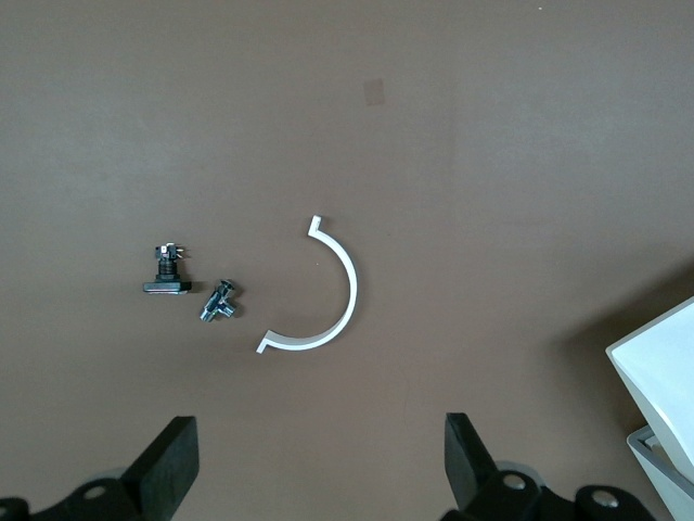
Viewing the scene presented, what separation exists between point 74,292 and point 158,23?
366mm

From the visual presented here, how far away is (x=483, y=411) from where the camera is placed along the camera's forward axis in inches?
22.49

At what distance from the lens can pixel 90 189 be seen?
0.544 metres

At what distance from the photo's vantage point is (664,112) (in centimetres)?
50.2

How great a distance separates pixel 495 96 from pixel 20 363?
28.78 inches

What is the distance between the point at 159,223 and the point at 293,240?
0.580 feet

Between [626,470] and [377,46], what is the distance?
65.4 centimetres

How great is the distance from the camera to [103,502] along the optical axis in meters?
0.099

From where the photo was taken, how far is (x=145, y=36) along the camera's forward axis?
512mm

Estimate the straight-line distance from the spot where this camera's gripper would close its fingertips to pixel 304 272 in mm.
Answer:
393

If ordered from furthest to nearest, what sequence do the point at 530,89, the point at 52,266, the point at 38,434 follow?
the point at 38,434
the point at 52,266
the point at 530,89

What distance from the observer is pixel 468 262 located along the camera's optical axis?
1.773 ft

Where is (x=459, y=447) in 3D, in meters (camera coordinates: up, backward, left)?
(-0.056, -0.128, -0.033)

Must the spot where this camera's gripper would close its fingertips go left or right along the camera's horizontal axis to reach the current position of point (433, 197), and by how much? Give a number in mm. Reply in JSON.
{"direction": "right", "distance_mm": 115}

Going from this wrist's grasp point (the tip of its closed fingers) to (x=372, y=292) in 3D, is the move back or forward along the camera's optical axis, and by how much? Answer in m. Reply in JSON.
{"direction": "forward", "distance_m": 0.387}

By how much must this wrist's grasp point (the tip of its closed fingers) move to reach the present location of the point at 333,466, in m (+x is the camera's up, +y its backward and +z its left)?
(-0.222, -0.428, 0.014)

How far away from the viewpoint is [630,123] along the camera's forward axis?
506 mm

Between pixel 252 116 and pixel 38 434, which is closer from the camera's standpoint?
pixel 252 116

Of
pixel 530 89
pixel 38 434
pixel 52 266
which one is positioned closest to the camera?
pixel 530 89

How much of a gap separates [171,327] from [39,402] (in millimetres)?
231

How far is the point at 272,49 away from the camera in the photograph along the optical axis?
1.668 feet

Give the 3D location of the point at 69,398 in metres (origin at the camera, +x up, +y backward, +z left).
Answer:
(-0.190, -0.592, 0.399)

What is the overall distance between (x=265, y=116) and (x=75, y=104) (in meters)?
0.243

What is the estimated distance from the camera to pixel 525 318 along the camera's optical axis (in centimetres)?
54.9

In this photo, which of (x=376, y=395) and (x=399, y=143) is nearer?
(x=399, y=143)

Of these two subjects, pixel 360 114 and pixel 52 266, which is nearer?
pixel 360 114

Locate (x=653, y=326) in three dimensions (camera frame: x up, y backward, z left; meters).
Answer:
(-0.066, -0.455, -0.331)
